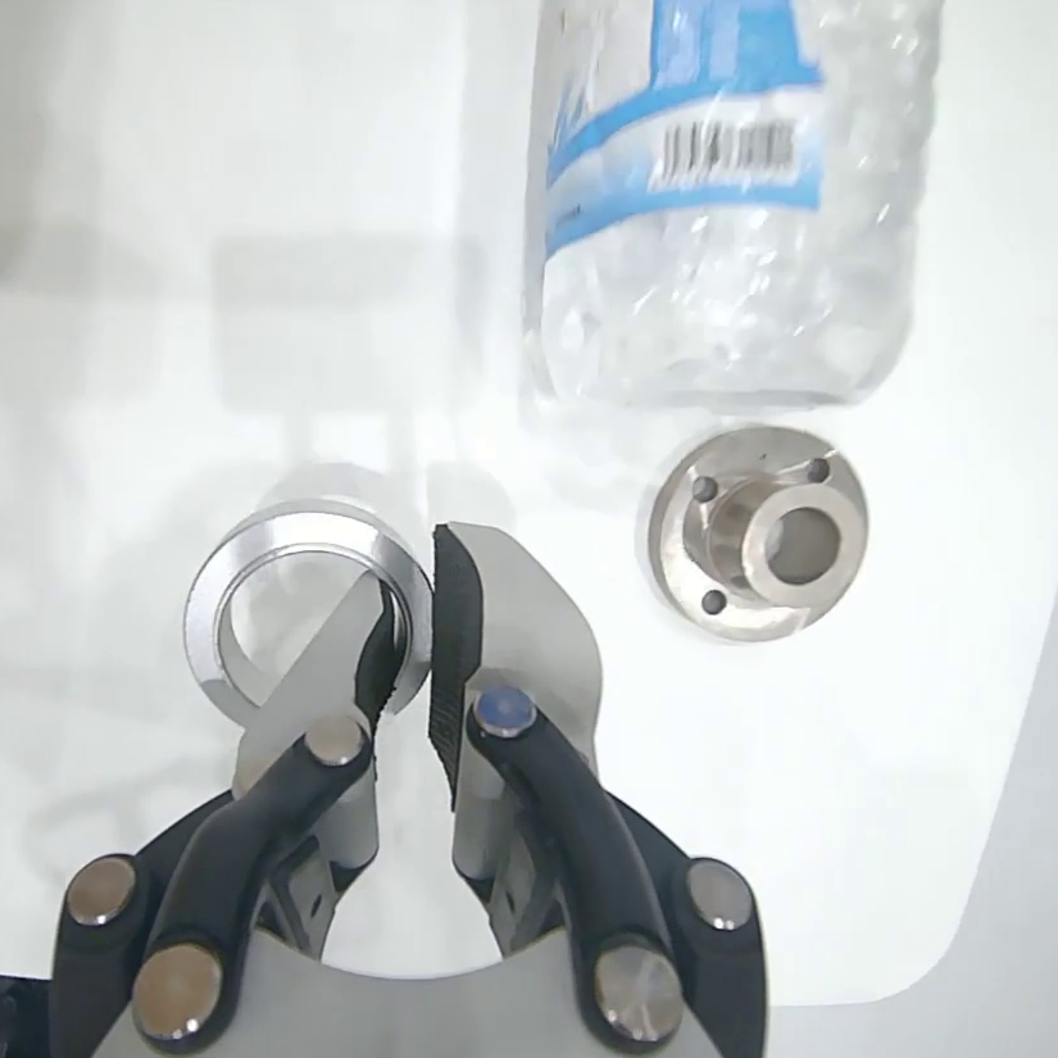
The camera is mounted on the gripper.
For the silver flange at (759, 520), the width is 2.0 inches.
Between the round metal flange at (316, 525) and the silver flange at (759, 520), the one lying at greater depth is the silver flange.
